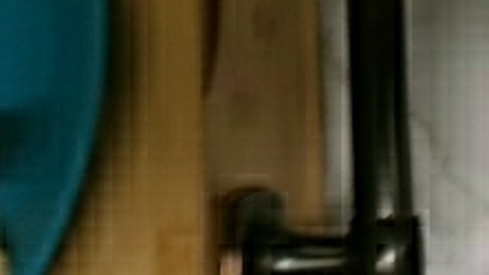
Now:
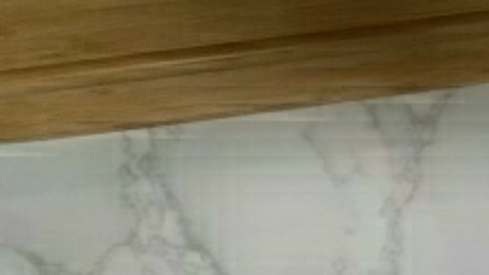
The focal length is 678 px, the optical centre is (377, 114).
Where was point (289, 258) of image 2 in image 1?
out of view
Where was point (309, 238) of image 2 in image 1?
out of view
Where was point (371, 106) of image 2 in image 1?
out of view
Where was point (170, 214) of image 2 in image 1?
out of view
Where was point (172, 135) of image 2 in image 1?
out of view
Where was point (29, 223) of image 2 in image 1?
out of view
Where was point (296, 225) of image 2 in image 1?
out of view
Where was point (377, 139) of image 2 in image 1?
out of view
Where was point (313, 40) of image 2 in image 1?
out of view
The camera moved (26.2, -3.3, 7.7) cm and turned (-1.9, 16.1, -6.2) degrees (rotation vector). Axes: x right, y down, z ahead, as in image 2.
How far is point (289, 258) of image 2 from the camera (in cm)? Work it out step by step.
In image 1: out of view, so can't triangulate
Depth by eye ≈ 25.6 cm
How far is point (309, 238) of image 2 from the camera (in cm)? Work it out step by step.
In image 1: out of view, so can't triangulate
Depth by eye ≈ 25.6 cm
